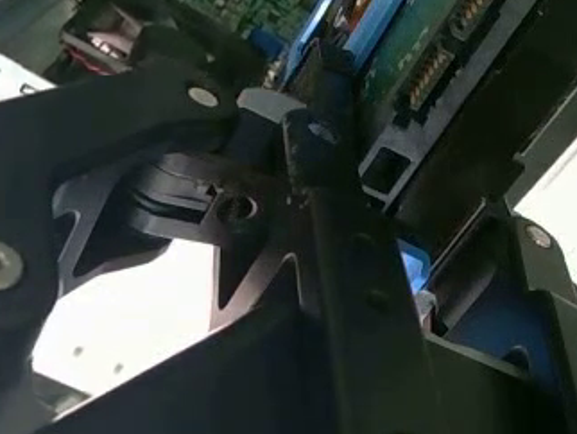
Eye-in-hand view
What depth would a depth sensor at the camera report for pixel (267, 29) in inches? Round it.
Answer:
Roughly 18 inches.
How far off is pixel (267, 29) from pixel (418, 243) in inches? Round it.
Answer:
Roughly 14 inches.
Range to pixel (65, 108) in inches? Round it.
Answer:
Roughly 4 inches.
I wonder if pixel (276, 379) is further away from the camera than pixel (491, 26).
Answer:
No.
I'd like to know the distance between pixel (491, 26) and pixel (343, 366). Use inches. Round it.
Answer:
Roughly 3 inches.
